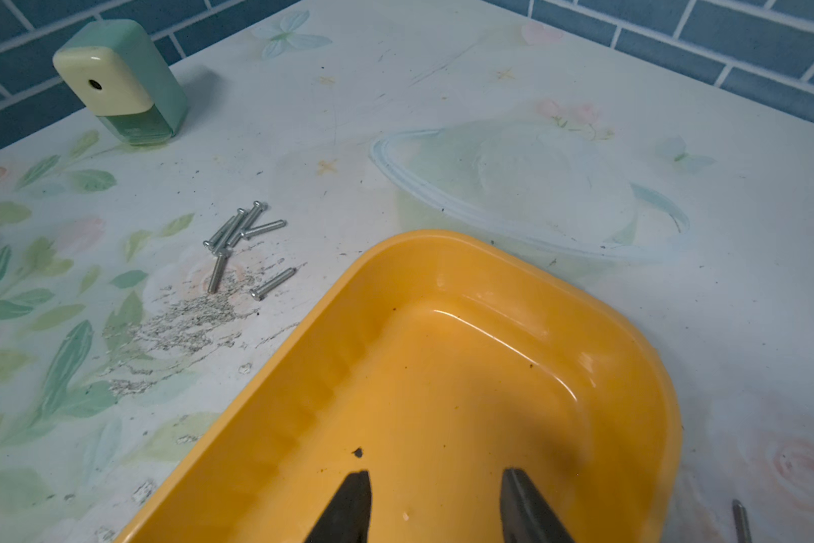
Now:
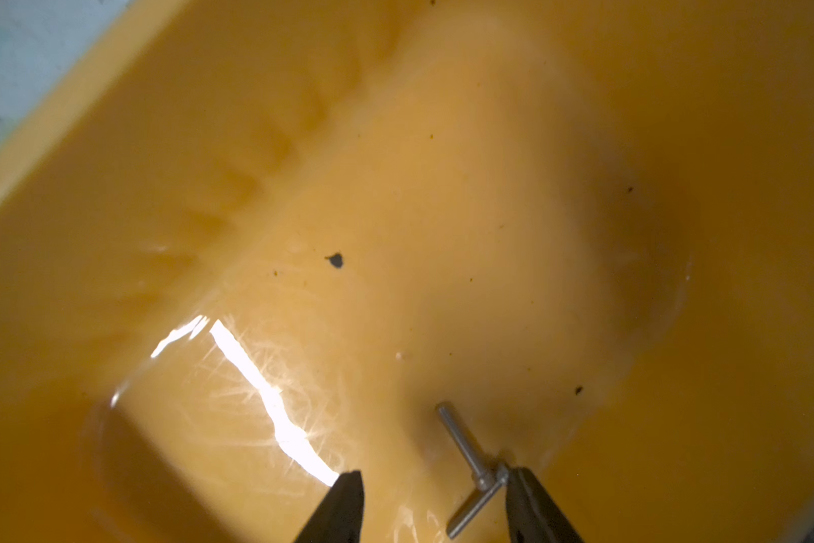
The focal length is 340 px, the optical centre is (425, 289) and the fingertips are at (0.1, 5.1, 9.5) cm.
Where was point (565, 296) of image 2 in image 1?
[513, 444]
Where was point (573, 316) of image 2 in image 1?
[524, 457]
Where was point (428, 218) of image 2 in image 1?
[411, 412]
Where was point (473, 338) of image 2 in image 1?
[456, 489]
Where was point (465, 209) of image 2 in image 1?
[432, 402]
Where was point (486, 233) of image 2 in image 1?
[448, 413]
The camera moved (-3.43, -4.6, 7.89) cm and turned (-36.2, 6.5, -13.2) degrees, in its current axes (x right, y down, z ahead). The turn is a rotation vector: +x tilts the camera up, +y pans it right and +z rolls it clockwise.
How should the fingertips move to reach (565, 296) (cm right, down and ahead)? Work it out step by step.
In image 1: (513, 444)
Lens distortion: small
With the camera's turn undone = (513, 444) rotated by (36.2, -6.5, 13.2) degrees = (457, 230)
Parallax in x = 457 - 565 = -108 px
Pixels from centre = 457 - 425 = 32 px
Depth = (focal length · move right - pixels from centre · move ahead) / parallax = (340 · (-3.43) - 32 · 7.89) / (-108) = (-1166.2 - 252.48) / (-108) = -1418.68 / (-108) = 13.1 cm
Right of the camera = (x - centre x) · depth / focal length = (565 - 425) · 13.1 / 340 = 5.4 cm
Down from the camera = (y - centre y) · depth / focal length = (296 - 289) · 13.1 / 340 = 0.3 cm
From the fingertips = (right, down, depth) - fingertips = (5.4, 0.3, 13.1) - (0.1, 5.1, 9.5) = (5.3, -4.8, 3.6) cm
Between the fingers? no
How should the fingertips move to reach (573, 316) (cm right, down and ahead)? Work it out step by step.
In image 1: (524, 457)
Lens distortion: small
With the camera's turn undone = (524, 457) rotated by (36.2, -6.5, 13.2) degrees = (462, 242)
Parallax in x = 462 - 573 = -111 px
Pixels from centre = 462 - 425 = 37 px
Depth = (focal length · move right - pixels from centre · move ahead) / parallax = (340 · (-3.43) - 37 · 7.89) / (-111) = (-1166.2 - 291.93) / (-111) = -1458.13 / (-111) = 13.1 cm
Right of the camera ≈ 5.7 cm
Down from the camera ≈ 0.9 cm
From the fingertips = (right, down, depth) - fingertips = (5.7, 0.9, 13.1) - (0.1, 5.1, 9.5) = (5.6, -4.2, 3.6) cm
Between the fingers? no
